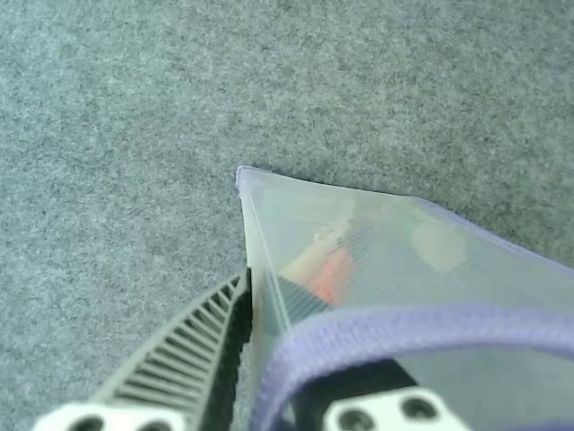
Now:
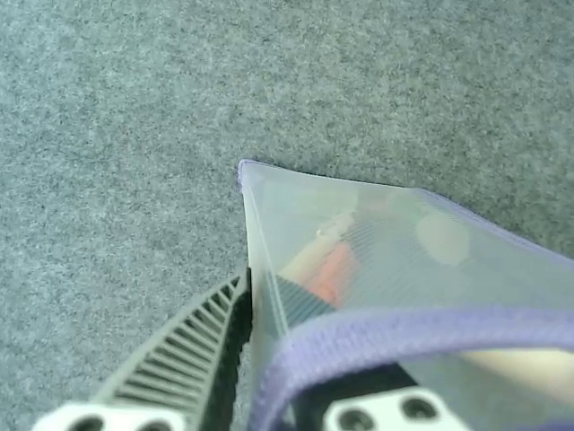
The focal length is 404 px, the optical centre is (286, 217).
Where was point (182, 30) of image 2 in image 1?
[182, 38]
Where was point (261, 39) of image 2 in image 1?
[260, 48]
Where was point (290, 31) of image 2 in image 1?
[288, 40]
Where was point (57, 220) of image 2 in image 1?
[58, 225]
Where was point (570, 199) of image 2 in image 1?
[566, 206]
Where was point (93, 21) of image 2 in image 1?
[95, 30]
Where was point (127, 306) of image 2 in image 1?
[127, 311]
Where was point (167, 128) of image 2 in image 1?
[167, 135]
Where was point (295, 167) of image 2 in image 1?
[294, 173]
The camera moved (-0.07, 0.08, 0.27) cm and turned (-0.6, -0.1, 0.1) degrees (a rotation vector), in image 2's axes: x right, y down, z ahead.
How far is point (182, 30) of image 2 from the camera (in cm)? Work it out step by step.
Match in image 1: (182, 38)
Lens distortion: small
With the camera's turn undone = (182, 38) rotated by (0.6, 0.1, -0.1) degrees = (182, 33)
Disparity in y = 33 - 30 = 3 px, too small to triangulate
Depth: about 28.8 cm
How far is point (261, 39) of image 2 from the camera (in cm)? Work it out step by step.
Match in image 1: (260, 48)
Lens distortion: small
With the camera's turn undone = (260, 48) rotated by (0.6, 0.1, -0.1) degrees = (260, 43)
Disparity in y = 43 - 39 = 4 px, too small to triangulate
Depth: about 28.9 cm
